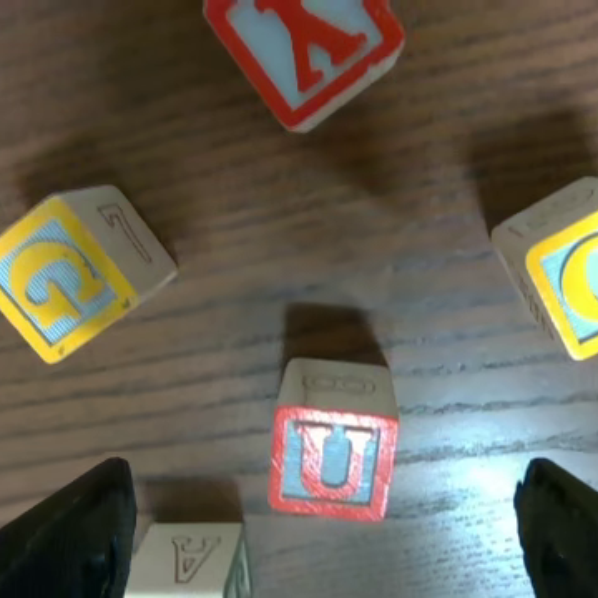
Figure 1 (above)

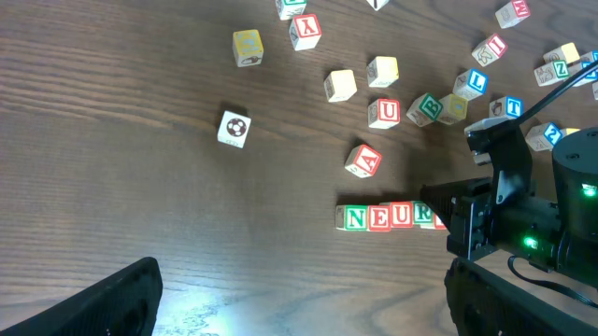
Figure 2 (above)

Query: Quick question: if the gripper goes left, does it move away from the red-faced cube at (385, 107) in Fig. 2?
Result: Yes
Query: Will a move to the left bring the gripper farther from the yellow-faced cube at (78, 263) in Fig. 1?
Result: No
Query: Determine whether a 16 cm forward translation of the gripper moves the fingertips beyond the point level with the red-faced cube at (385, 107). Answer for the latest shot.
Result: No
